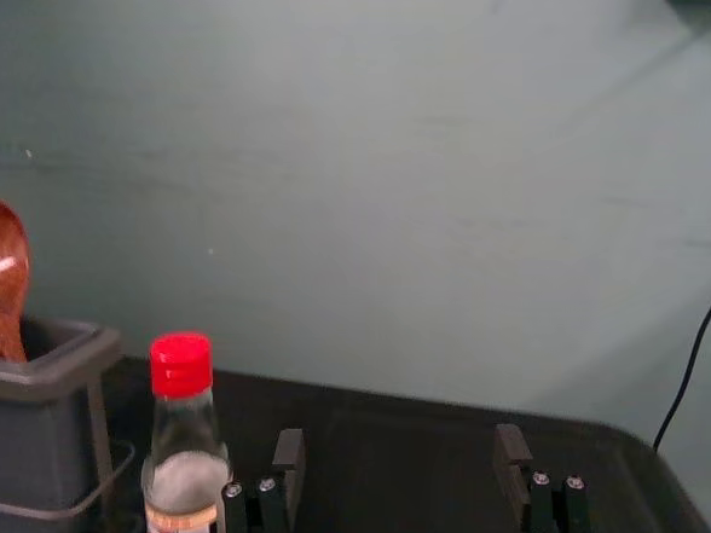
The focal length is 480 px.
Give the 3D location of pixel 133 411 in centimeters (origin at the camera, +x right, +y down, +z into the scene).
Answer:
(-22.1, 14.5, 47.7)

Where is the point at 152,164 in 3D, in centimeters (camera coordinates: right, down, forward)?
(-34.5, -17.3, 81.6)

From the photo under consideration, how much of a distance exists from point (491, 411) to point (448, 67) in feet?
1.618

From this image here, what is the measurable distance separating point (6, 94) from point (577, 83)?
926 mm

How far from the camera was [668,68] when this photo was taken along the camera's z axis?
66.0 centimetres

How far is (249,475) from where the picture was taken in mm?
407

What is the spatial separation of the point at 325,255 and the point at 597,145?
464 mm

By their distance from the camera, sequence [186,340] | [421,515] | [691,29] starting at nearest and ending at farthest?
[186,340], [421,515], [691,29]

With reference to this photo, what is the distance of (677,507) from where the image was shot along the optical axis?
0.397 metres

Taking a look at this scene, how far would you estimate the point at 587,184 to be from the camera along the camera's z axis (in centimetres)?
72.8

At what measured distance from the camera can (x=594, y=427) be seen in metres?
0.494

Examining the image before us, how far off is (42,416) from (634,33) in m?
0.795

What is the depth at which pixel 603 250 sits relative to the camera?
75.7 centimetres

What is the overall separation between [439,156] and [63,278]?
2.420ft

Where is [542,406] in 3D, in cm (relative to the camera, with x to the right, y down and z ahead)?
(34.3, 25.8, 86.2)

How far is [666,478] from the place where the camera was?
42.8cm

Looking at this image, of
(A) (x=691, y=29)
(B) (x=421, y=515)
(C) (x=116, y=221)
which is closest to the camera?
(B) (x=421, y=515)

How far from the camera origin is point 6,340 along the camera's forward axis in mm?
267

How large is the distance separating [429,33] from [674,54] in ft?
1.131

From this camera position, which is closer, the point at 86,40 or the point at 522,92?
the point at 522,92

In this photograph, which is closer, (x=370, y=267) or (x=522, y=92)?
(x=522, y=92)

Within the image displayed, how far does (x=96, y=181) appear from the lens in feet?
2.761

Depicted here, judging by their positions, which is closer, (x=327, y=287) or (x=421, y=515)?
(x=421, y=515)
